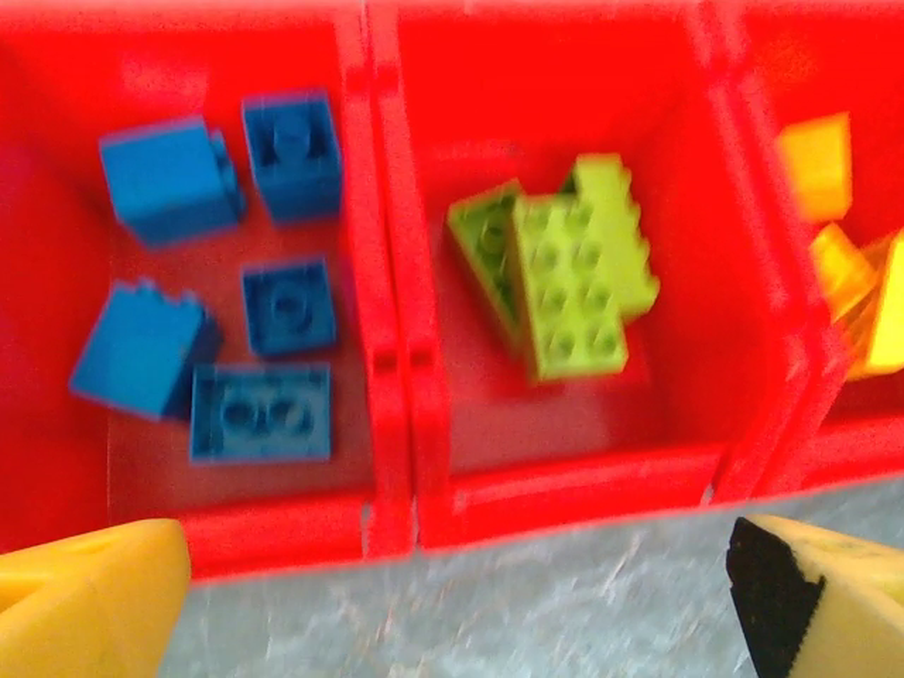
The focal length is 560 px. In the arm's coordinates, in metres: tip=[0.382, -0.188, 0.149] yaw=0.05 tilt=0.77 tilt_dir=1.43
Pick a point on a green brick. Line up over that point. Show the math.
Green brick: pixel (562, 281)
Spot straight below the gripper: (410, 532)
Gap right in the picture ≈ 0.053 m
Gap up in the picture ≈ 0.082 m
Picture right, in the arm's axes = (cos(yaw), sin(yaw)) = (cos(0.05), sin(0.05)) = (0.999, 0.050)
Picture up, in the arm's axes = (-sin(yaw), cos(yaw)) = (-0.050, 0.999)
Move = gap right * picture right + gap up * picture up = 0.053 * (0.999, 0.050) + 0.082 * (-0.050, 0.999) = (0.049, 0.085) m
Goal = tip + move = (0.382, -0.188) + (0.049, 0.085) = (0.431, -0.103) m
Length of the move = sqrt(0.049^2 + 0.085^2) = 0.098 m
Lined up already (within 0.02 m)? 0.098 >= 0.02, so no
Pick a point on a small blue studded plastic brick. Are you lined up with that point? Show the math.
Small blue studded plastic brick: pixel (290, 314)
Spot straight below the gripper: (410, 532)
Gap right in the picture ≈ -0.043 m
Gap up in the picture ≈ 0.077 m
Picture right, in the arm's axes = (cos(yaw), sin(yaw)) = (cos(0.05), sin(0.05)) = (0.999, 0.050)
Picture up, in the arm's axes = (-sin(yaw), cos(yaw)) = (-0.050, 0.999)
Move = gap right * picture right + gap up * picture up = -0.043 * (0.999, 0.050) + 0.077 * (-0.050, 0.999) = (-0.047, 0.075) m
Goal = tip + move = (0.382, -0.188) + (-0.047, 0.075) = (0.335, -0.113) m
Length of the move = sqrt((-0.047)^2 + 0.075^2) = 0.089 m
Lined up (within 0.02 m)? 0.089 >= 0.02, so no
